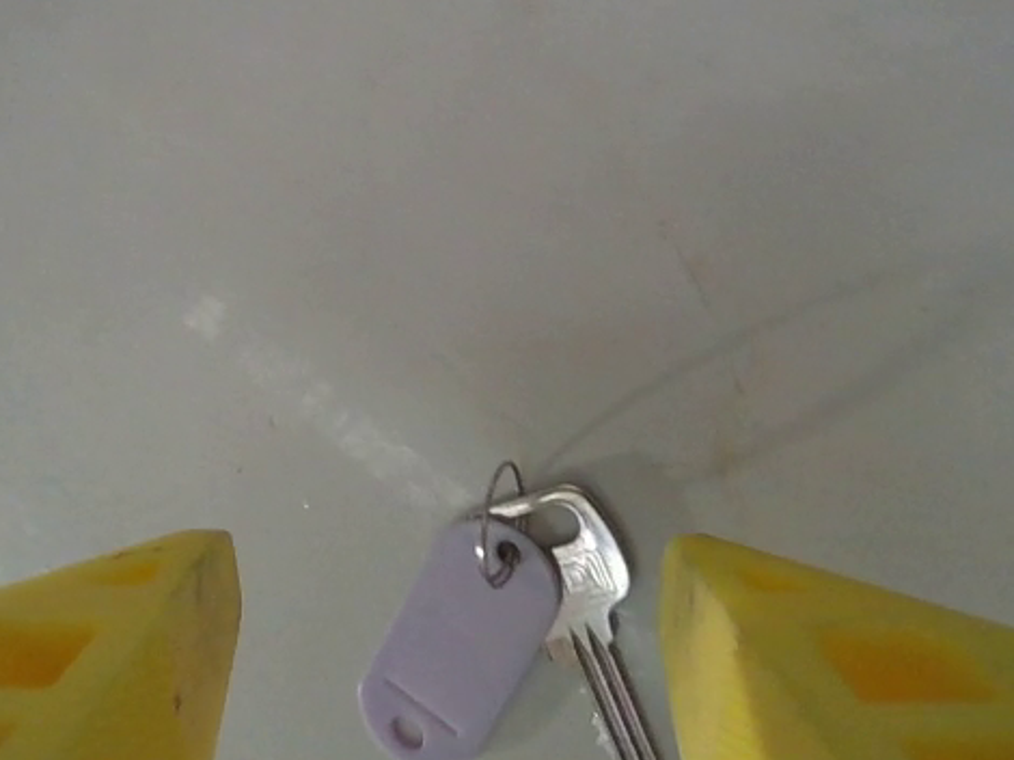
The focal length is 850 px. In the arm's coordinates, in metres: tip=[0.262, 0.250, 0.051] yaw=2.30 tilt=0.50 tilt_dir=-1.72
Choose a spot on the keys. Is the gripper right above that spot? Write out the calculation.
Keys: at (495, 627)
Spot straight below the gripper: (530, 468)
Gap right in the picture ~ -0.005 m
Gap up in the picture ~ -0.026 m
Picture right, in the arm's axes = (cos(yaw), sin(yaw)) = (cos(2.30), sin(2.30)) = (-0.666, 0.746)
Picture up, in the arm's axes = (-sin(yaw), cos(yaw)) = (-0.746, -0.666)
Move = gap right * picture right + gap up * picture up = -0.005 * (-0.666, 0.746) + (-0.026) * (-0.746, -0.666) = (0.023, 0.014) m
Target = tip + move = (0.262, 0.250) + (0.023, 0.014) = (0.285, 0.264) m
Length of the move = sqrt(0.023**2 + 0.014**2) = 0.027 m
Lined up (within 0.02 m)? 0.027 >= 0.02, so no
